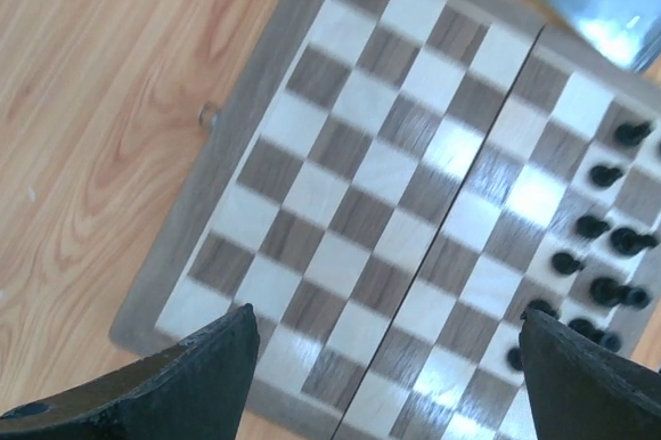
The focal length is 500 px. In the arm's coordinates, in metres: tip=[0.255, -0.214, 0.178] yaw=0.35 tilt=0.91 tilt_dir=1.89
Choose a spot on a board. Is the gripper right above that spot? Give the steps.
Board: at (375, 216)
Going straight down, the gripper lands at: (379, 294)
Error right in the image ~ -0.002 m
Error up in the image ~ 0.047 m
Image right, in the arm's axes = (cos(yaw), sin(yaw)) = (cos(0.35), sin(0.35)) = (0.939, 0.343)
Image up, in the arm's axes = (-sin(yaw), cos(yaw)) = (-0.343, 0.939)
Move = error right * image right + error up * image up = -0.002 * (0.939, 0.343) + 0.047 * (-0.343, 0.939) = (-0.018, 0.043) m
Goal = tip + move = (0.255, -0.214) + (-0.018, 0.043) = (0.237, -0.171) m
Length of the move = sqrt((-0.018)**2 + 0.043**2) = 0.047 m
Lined up (within 0.02 m)? 0.047 >= 0.02, so no
